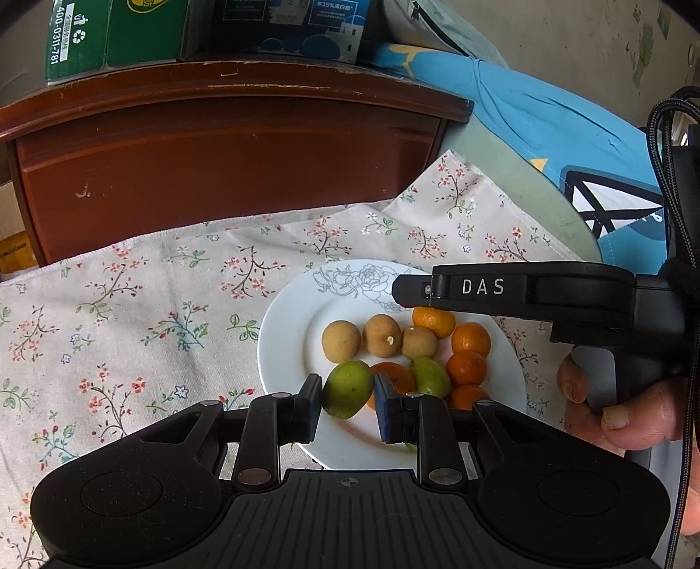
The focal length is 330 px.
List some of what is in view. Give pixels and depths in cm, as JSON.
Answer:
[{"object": "green fruit", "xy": [431, 377], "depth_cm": 19.8}, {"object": "white plate", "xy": [285, 350], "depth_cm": 20.7}, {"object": "floral cloth", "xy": [131, 307], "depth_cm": 21.0}]

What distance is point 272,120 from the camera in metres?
0.243

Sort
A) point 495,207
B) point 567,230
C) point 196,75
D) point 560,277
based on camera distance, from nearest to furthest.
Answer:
point 560,277
point 196,75
point 567,230
point 495,207

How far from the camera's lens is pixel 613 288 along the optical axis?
0.243 feet

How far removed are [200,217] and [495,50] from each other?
1.538 feet

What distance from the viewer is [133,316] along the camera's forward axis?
0.205m

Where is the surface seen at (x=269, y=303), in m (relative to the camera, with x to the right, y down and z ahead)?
(-0.063, 0.001, 0.248)

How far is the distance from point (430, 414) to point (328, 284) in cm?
18.3

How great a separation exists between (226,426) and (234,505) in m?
0.043

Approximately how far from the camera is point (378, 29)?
0.407 meters

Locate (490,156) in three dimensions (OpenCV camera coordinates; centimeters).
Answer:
(15.5, -16.1, 31.4)

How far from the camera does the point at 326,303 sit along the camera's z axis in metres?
0.252

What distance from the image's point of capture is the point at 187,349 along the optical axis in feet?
0.661

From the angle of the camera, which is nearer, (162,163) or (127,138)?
(127,138)

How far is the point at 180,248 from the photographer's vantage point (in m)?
0.259

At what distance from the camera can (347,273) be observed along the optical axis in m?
0.276

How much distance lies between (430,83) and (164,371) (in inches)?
17.28

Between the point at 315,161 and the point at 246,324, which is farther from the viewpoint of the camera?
the point at 315,161
